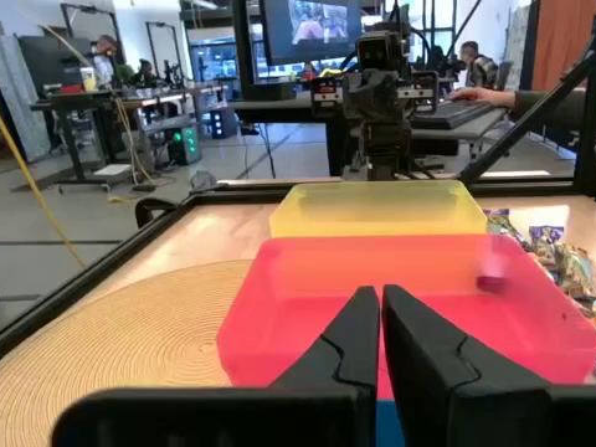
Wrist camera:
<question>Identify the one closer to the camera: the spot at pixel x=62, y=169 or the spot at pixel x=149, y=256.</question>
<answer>the spot at pixel x=149, y=256</answer>
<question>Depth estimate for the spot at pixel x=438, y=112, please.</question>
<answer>1158 millimetres</answer>
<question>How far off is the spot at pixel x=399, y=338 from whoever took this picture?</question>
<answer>81 millimetres</answer>
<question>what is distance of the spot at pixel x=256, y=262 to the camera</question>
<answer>389 millimetres</answer>
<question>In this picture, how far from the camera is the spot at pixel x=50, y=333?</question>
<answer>437 millimetres</answer>
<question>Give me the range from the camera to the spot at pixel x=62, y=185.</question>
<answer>4818 millimetres</answer>
